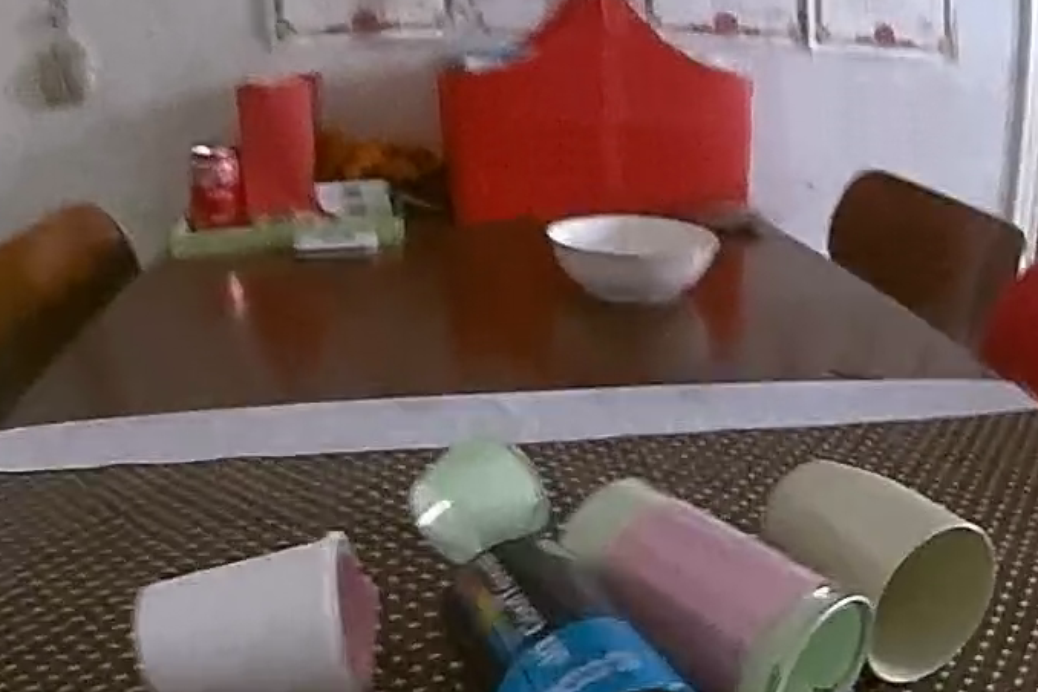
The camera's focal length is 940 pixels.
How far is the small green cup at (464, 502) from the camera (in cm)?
48.8
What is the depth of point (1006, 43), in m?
1.29
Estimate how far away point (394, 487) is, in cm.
57.7
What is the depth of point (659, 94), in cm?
115.1
